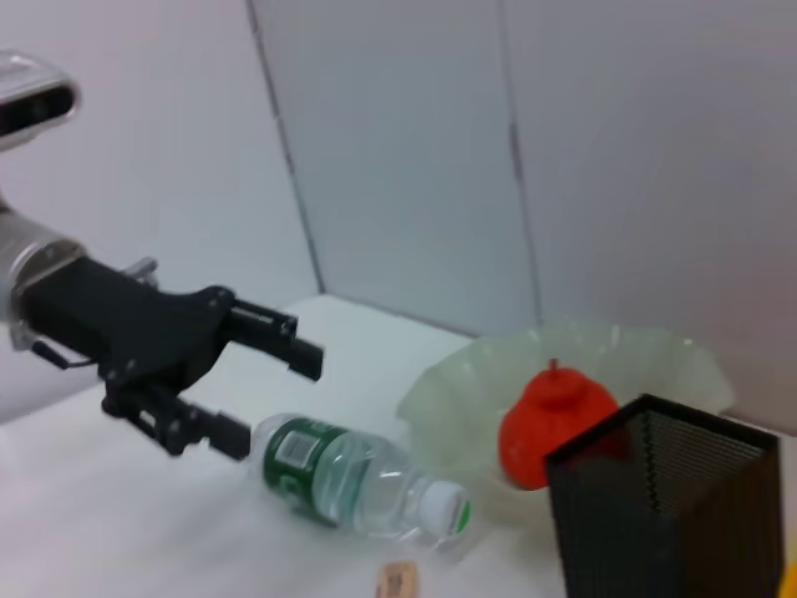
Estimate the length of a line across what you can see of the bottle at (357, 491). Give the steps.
Physical size ≈ 6.4 cm
Edges: (348, 530), (372, 434)
Size in the image = sqrt((372 - 348)^2 + (530 - 434)^2) = 99 px
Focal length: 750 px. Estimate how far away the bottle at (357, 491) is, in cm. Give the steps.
Depth = focal length * physical size / size in the image = 750 * 6.4 / 99 = 48.5 cm
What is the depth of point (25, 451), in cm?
73.3
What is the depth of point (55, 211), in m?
0.81
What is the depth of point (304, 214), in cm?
97.2
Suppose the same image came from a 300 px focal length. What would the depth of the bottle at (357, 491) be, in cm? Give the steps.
Depth = focal length * physical size / size in the image = 300 * 6.4 / 99 = 19.4 cm
